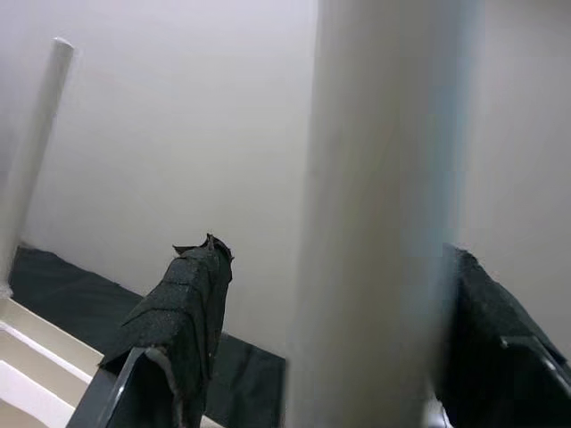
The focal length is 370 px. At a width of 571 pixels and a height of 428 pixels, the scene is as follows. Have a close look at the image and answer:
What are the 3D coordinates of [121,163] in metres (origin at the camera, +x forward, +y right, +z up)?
(0.856, -0.394, 0.121)

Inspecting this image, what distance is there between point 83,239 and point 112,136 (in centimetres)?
26.2

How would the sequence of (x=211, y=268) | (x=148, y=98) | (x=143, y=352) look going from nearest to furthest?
(x=143, y=352) → (x=211, y=268) → (x=148, y=98)

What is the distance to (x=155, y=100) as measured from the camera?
0.84 metres

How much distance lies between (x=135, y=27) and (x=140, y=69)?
9.2cm

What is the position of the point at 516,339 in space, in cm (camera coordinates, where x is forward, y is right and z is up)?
(6.0, 3.9, -2.1)

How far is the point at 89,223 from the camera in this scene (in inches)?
34.38

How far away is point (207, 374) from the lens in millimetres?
78

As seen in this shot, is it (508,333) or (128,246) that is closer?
(508,333)

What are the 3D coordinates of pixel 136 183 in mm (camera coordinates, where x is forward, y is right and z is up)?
(857, -358, 74)

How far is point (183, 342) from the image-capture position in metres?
0.07

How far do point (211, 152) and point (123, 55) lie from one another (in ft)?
0.99

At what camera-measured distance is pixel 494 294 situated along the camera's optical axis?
6.9 centimetres

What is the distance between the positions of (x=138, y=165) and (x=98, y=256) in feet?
0.81

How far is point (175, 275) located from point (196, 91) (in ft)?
2.68

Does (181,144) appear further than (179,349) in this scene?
Yes

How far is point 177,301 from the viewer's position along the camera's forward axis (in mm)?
69

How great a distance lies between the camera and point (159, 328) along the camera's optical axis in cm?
6.3

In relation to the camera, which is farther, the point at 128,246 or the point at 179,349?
the point at 128,246

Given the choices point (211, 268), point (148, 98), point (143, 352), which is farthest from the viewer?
point (148, 98)

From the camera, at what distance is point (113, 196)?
864 mm

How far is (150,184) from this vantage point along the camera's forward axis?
0.85m
